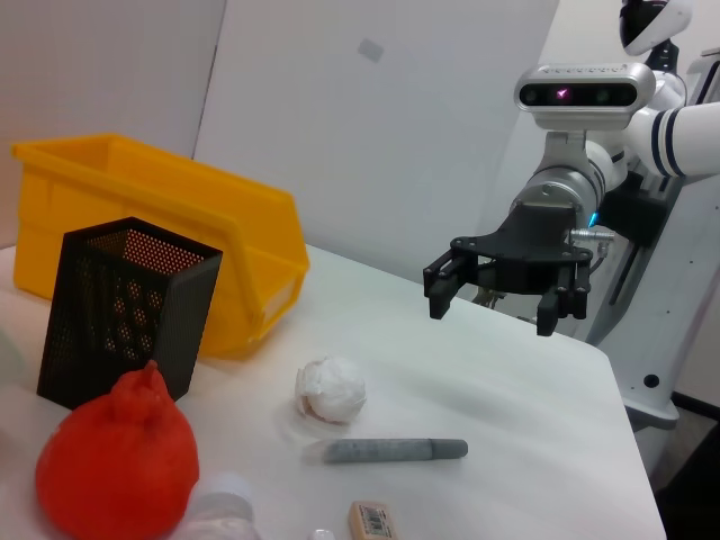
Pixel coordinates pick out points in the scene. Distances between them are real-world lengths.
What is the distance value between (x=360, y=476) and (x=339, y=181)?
0.533m

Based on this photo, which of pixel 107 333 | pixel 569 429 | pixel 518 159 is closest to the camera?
pixel 107 333

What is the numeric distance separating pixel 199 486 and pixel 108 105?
46.4cm

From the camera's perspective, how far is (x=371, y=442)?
0.477 metres

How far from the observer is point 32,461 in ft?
1.238

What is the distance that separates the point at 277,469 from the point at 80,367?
13.6 cm

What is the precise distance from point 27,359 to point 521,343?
519mm

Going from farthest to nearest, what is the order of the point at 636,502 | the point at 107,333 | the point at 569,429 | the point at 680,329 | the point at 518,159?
the point at 518,159, the point at 680,329, the point at 569,429, the point at 636,502, the point at 107,333

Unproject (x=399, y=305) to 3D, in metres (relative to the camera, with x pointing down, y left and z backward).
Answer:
(0.037, -0.054, -0.786)

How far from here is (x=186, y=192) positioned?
63.0 centimetres

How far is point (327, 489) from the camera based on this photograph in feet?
1.402

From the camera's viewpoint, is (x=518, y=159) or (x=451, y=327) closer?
(x=451, y=327)

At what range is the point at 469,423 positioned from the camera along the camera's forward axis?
0.564m

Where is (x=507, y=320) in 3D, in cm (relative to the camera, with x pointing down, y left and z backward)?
(5.9, -19.2, -85.1)

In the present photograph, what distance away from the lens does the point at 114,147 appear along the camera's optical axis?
63.3 cm

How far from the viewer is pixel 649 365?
6.861 feet

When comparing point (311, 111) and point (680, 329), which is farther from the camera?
point (680, 329)

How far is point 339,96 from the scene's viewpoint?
2.915 feet

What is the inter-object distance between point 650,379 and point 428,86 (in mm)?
1595

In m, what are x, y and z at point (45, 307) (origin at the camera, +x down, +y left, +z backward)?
(0.027, 0.242, -0.545)

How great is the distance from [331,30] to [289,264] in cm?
38.8

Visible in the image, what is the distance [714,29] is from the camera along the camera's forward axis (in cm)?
230.3

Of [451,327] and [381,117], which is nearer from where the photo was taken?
[451,327]
